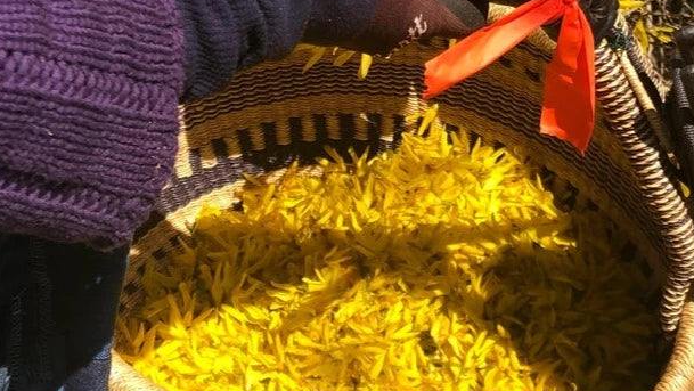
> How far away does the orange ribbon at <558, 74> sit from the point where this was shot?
73.9 cm
